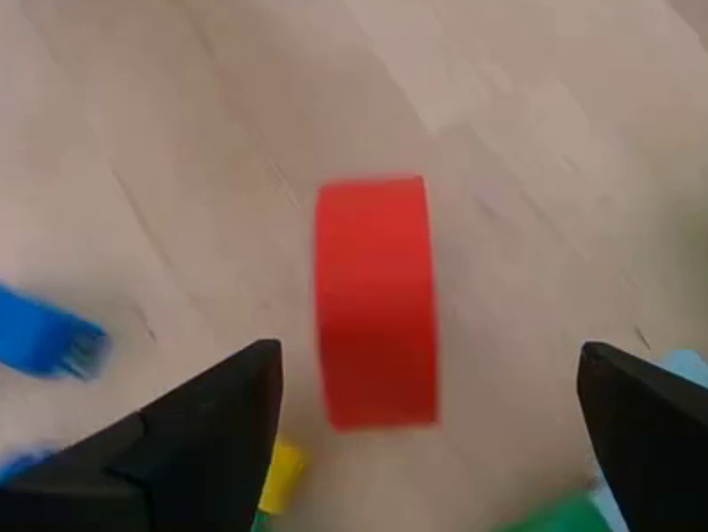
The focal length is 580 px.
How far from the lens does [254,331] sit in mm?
177

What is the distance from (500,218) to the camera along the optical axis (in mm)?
179

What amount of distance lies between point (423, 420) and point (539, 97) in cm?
11.4

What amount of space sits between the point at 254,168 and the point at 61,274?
6.8cm

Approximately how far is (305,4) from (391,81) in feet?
0.134

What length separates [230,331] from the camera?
0.178 metres

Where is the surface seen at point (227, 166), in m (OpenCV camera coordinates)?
(-0.040, -0.032, 0.188)

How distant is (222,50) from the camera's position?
196 mm

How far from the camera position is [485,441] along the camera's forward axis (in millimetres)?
166

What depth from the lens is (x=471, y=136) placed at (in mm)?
185

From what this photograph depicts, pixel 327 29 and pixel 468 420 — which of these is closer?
pixel 468 420

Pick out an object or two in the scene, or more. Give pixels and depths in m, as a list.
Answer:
- red tape roll (377, 300): 0.117 m
- blue stapler (25, 329): 0.159 m

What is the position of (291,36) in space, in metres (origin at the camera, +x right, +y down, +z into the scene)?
(-0.021, -0.077, 0.196)

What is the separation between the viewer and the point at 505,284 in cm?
17.5

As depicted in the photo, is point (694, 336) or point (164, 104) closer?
point (694, 336)

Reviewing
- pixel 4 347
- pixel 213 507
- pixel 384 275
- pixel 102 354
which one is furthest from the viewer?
pixel 102 354

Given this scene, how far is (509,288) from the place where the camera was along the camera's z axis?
0.572 feet

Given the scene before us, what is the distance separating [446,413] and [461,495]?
2.3 centimetres
